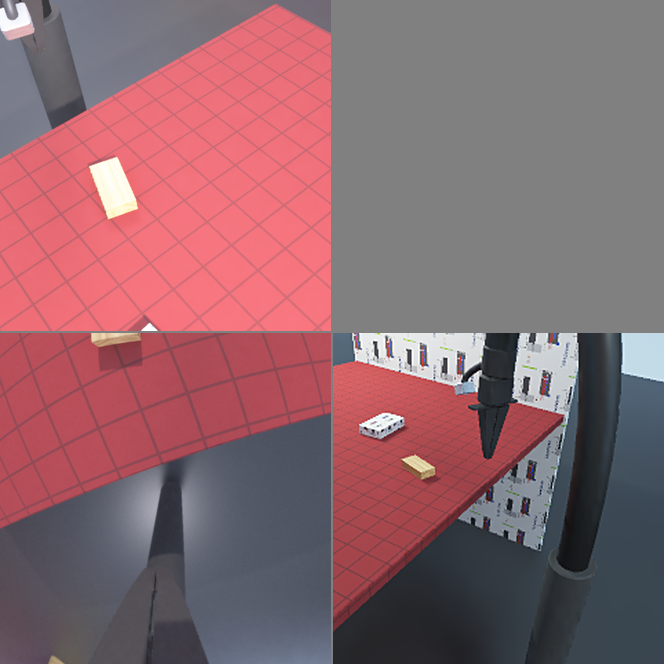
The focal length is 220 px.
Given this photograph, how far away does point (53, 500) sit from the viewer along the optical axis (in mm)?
247

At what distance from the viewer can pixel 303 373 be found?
0.175 m

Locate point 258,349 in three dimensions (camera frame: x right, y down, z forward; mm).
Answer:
(90, -144, 171)

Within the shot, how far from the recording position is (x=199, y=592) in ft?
3.915

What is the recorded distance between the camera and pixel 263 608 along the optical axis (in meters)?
1.248

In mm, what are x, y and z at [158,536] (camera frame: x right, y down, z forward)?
(-17, 97, 569)

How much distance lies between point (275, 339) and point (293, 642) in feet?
7.149

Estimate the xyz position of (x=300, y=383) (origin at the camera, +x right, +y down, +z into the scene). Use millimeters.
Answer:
(138, -117, 180)

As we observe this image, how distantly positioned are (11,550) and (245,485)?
4.574 feet

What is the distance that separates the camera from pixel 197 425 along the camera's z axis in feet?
0.676

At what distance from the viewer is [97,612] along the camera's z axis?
1.326 meters

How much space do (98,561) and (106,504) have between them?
351mm

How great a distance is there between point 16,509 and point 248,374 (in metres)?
0.317

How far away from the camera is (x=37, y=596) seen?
132.4cm

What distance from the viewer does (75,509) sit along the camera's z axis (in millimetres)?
1012

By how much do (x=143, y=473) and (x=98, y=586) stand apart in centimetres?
74.9

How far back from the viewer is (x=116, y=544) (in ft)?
3.550
